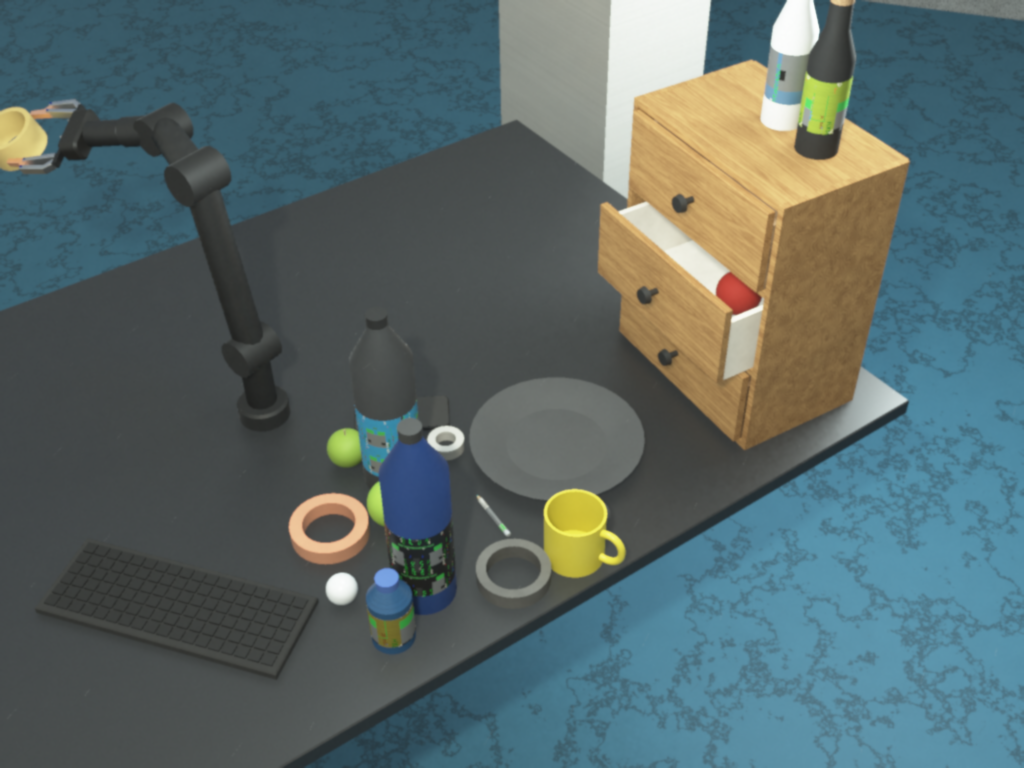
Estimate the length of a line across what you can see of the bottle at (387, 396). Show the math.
Actual span ≈ 8.4 cm
Edges: (354, 400), (415, 393)
Apparent span = √((415 − 354)² + (400 − 393)²) = 61 px
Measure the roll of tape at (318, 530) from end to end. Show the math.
Actual span ≈ 10.9 cm
Edges: (291, 536), (368, 521)
Apparent span = √((368 − 291)² + (536 − 521)²) = 78 px
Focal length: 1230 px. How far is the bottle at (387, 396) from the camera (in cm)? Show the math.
Depth = focal length × actual span ÷ apparent span = 1230 × 8.4 ÷ 61 = 169.4 cm
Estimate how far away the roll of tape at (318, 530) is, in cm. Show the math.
Depth = focal length × actual span ÷ apparent span = 1230 × 10.9 ÷ 78 = 171.9 cm
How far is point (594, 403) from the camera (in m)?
1.940
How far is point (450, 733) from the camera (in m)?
2.376
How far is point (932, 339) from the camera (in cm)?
322.8
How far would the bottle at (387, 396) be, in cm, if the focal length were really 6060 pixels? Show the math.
Depth = focal length × actual span ÷ apparent span = 6060 × 8.4 ÷ 61 = 834.5 cm
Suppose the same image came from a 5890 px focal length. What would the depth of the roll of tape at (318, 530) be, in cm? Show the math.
Depth = focal length × actual span ÷ apparent span = 5890 × 10.9 ÷ 78 = 823.1 cm
